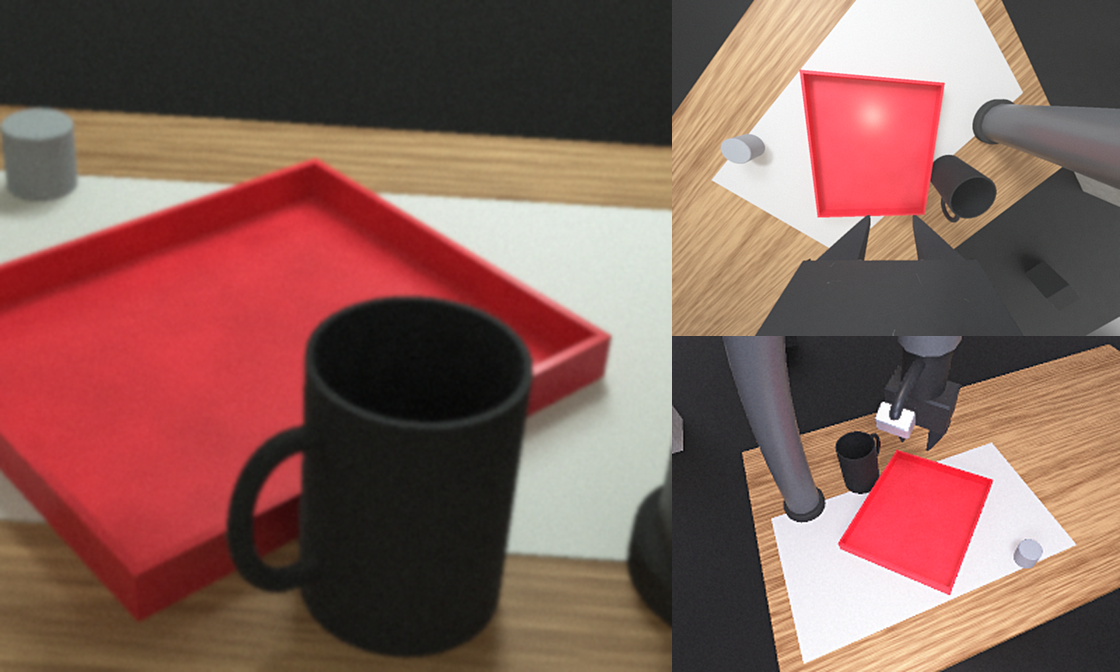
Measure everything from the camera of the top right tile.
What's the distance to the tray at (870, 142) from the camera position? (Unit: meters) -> 0.339
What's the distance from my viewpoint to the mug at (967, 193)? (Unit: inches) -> 13.9
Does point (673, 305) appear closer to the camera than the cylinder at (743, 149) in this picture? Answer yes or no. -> No.
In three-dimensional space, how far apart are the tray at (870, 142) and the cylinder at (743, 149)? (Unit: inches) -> 8.2
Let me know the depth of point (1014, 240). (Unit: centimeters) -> 161.3
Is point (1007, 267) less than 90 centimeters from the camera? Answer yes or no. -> No.
